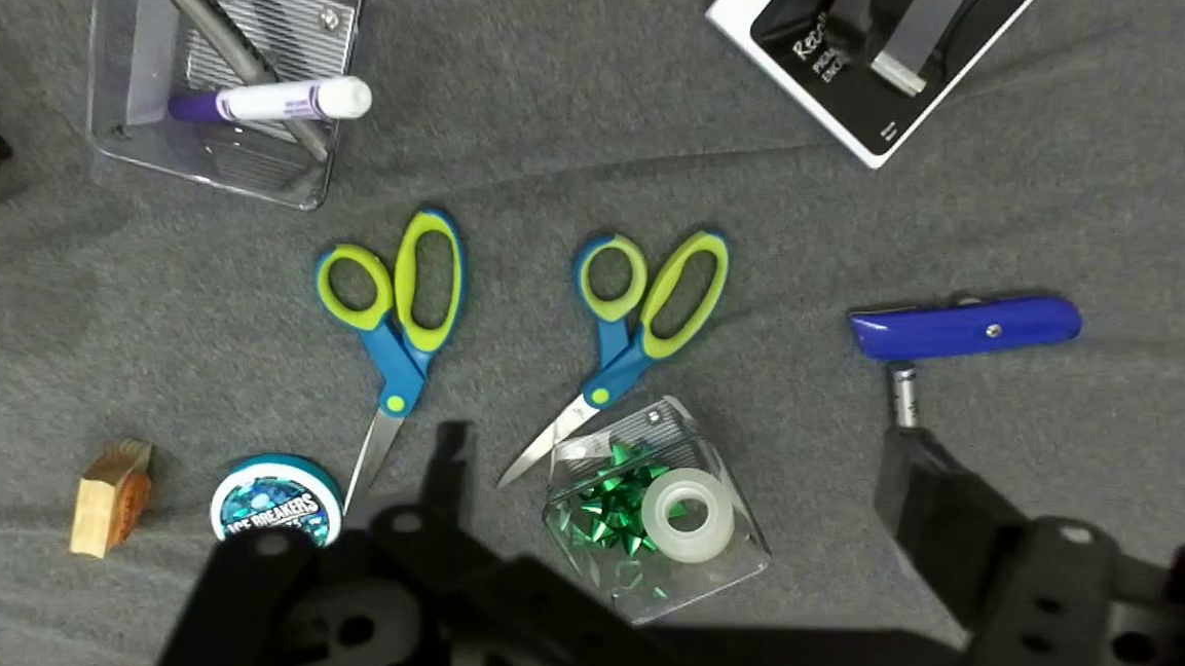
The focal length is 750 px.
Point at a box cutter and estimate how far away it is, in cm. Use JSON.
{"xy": [972, 328], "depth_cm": 44.8}
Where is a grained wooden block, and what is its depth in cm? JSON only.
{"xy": [114, 482], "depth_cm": 41.2}
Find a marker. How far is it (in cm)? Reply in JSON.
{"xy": [328, 99], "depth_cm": 29.3}
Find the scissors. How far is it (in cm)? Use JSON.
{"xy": [634, 350], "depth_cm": 44.1}
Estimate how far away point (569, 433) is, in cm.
46.8
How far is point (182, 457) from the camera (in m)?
0.46
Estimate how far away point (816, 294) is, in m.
0.45
